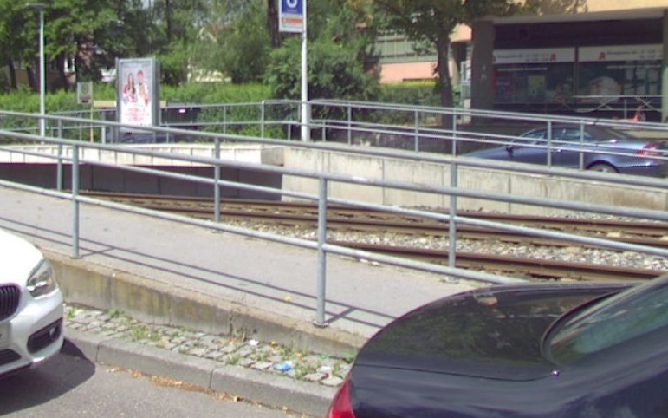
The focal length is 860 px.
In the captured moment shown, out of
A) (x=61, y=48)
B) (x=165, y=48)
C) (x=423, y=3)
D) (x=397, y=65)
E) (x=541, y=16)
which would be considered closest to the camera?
(x=423, y=3)

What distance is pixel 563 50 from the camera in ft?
99.8

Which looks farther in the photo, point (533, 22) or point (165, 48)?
point (165, 48)

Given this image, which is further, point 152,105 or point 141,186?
point 152,105

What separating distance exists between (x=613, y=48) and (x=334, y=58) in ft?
29.8

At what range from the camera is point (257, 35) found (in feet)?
160

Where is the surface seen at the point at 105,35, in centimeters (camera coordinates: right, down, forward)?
(-1347, -984, 4903)

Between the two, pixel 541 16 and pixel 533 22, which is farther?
pixel 533 22

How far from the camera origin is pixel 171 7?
63.7 m

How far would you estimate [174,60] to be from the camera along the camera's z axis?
50880mm

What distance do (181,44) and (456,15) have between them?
33.4 meters

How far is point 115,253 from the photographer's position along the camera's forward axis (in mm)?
6926

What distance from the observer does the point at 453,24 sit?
26.3 m

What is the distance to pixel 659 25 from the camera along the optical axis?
95.3 ft

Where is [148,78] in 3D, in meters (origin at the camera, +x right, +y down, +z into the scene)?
(-4.72, -3.20, 21.39)

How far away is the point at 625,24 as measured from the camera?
2951 cm

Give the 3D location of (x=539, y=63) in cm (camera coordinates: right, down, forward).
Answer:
(703, -496, 3091)

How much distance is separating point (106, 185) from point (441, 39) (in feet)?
37.7

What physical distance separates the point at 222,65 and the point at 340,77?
1989cm

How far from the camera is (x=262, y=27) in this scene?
143 feet

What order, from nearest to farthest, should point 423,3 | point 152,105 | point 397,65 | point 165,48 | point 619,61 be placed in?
point 152,105 → point 423,3 → point 619,61 → point 165,48 → point 397,65

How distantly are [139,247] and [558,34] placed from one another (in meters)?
26.0

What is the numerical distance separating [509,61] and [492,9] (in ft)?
21.1
